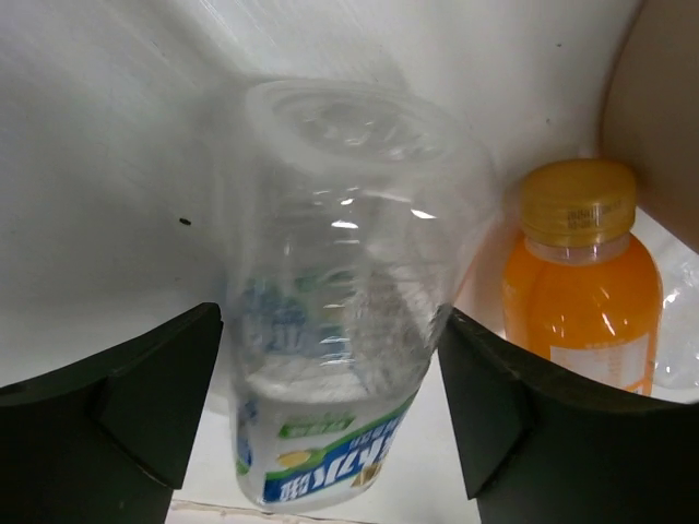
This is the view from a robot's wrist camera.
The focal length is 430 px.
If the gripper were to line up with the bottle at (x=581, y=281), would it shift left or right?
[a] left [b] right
[b]
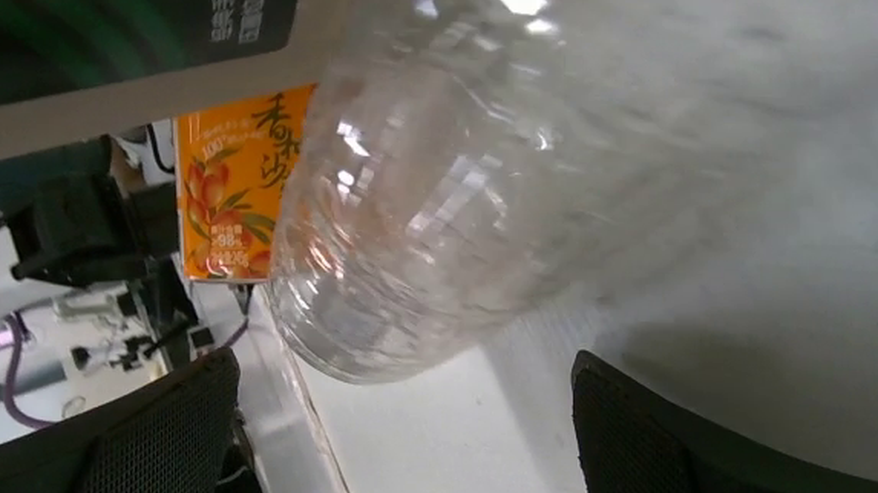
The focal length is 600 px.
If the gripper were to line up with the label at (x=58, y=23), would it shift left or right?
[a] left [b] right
[a]
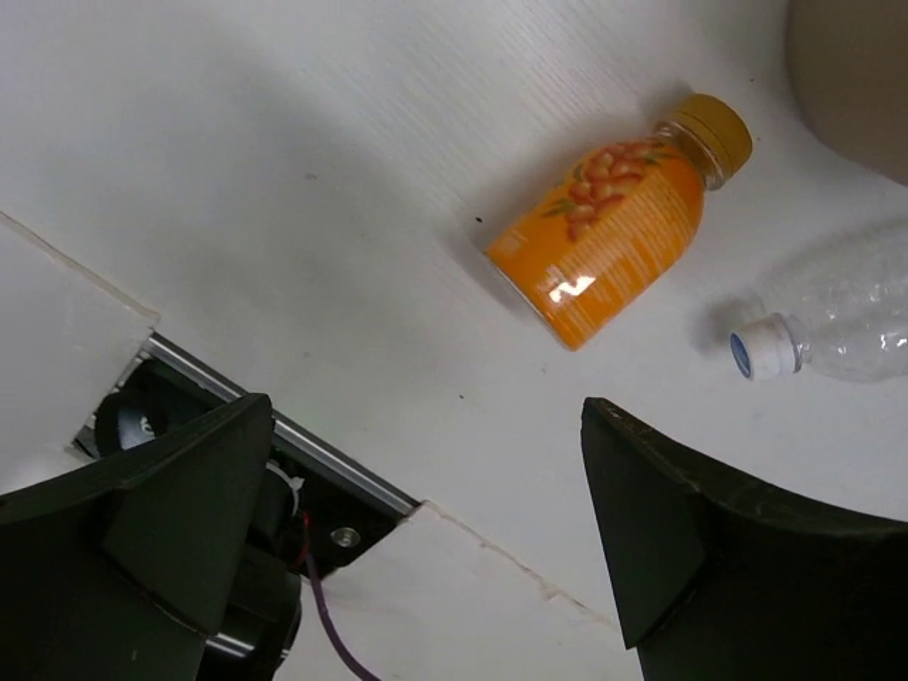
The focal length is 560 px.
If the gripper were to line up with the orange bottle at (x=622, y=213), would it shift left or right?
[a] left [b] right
[b]
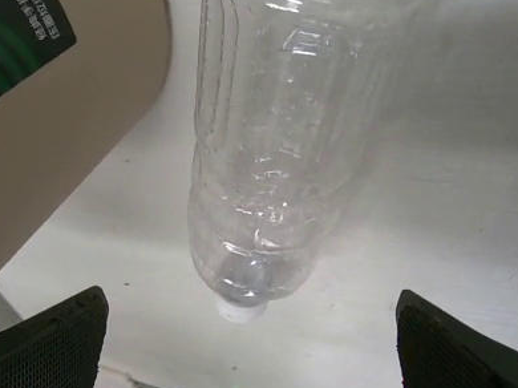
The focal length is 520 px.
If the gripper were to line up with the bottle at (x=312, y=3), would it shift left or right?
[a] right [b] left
[a]
